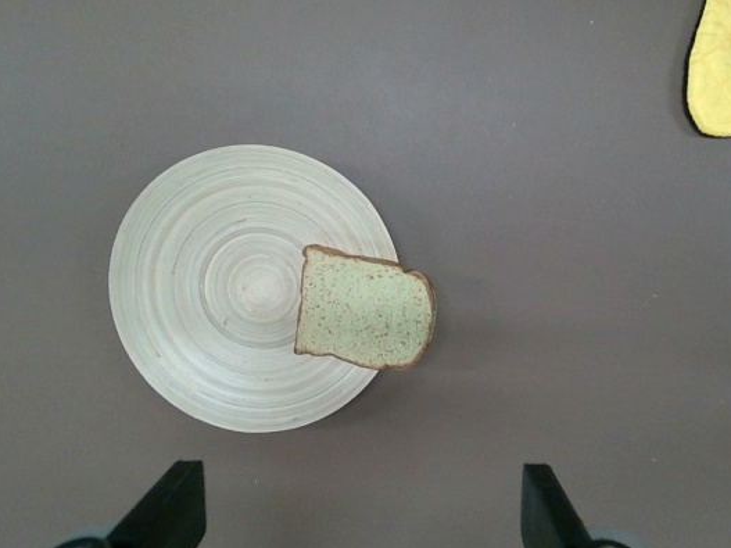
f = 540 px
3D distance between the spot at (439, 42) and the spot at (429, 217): 18.0 centimeters
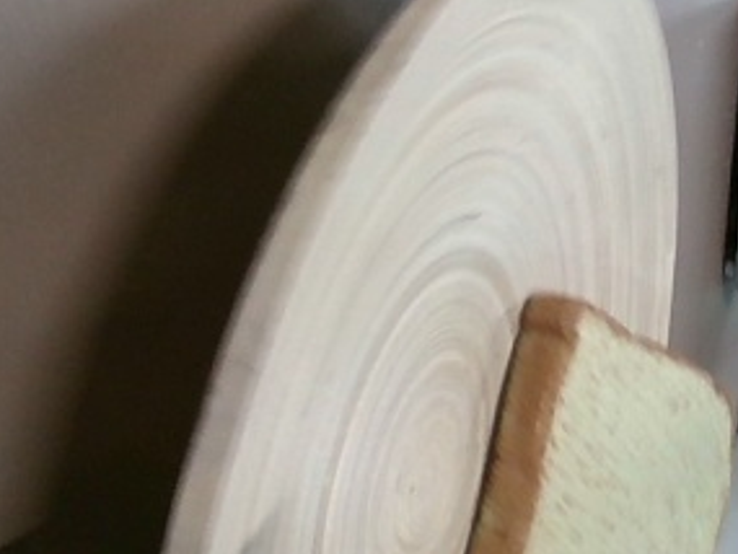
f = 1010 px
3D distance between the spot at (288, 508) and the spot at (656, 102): 21.4 centimeters
